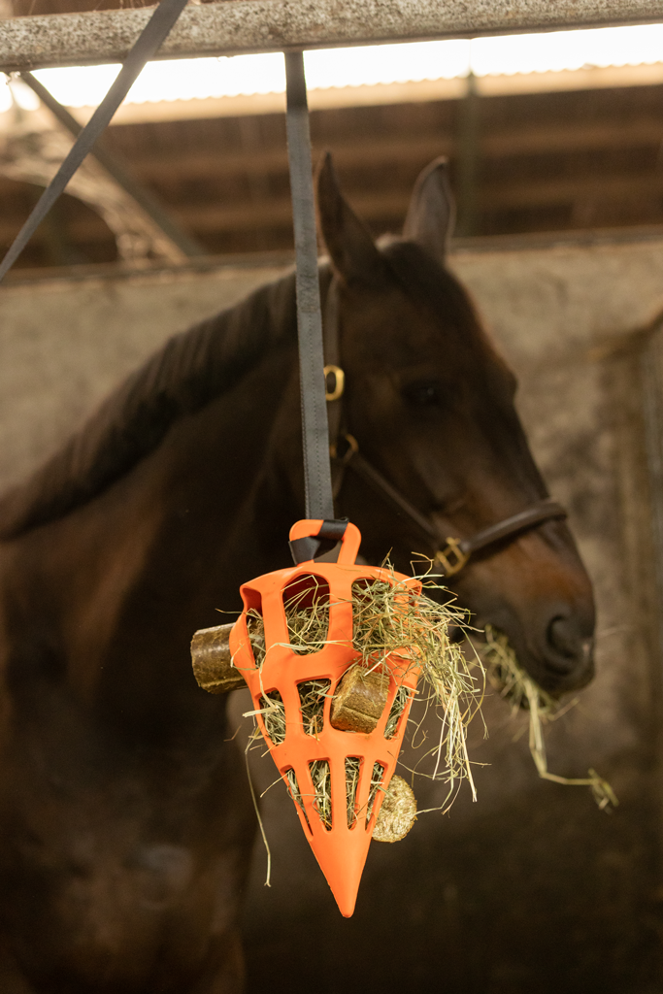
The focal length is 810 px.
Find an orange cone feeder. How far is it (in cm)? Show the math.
Position in the image: (323, 739)
Opposite edges: (299, 521), (349, 914)
Apparent size = sqrt((349 - 299)**2 + (914 - 521)**2) = 396 px
Physical size ~ 33.6 cm
Depth = focal length * physical size / apparent size = 810 * 33.6 / 396 = 68.7 cm
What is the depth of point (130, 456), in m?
1.223
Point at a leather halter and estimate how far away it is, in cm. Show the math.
Position in the image: (389, 492)
Opposite edges: (324, 322), (485, 546)
Apparent size = sqrt((485 - 324)**2 + (546 - 322)**2) = 276 px
Physical size ~ 37.4 cm
Depth = focal length * physical size / apparent size = 810 * 37.4 / 276 = 109.8 cm
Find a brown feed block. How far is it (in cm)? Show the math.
Position in the image: (215, 660)
Opposite edges: (206, 628), (222, 693)
Apparent size = sqrt((222 - 206)**2 + (693 - 628)**2) = 67 px
Physical size ~ 6.2 cm
Depth = focal length * physical size / apparent size = 810 * 6.2 / 67 = 75.0 cm
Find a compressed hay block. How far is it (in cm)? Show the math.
Position in the image: (396, 812)
Opposite edges: (386, 841), (405, 781)
Apparent size = sqrt((405 - 386)**2 + (841 - 781)**2) = 63 px
Physical size ~ 5.7 cm
Depth = focal length * physical size / apparent size = 810 * 5.7 / 63 = 73.3 cm
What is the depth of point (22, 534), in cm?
129.1
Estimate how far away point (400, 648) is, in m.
0.701
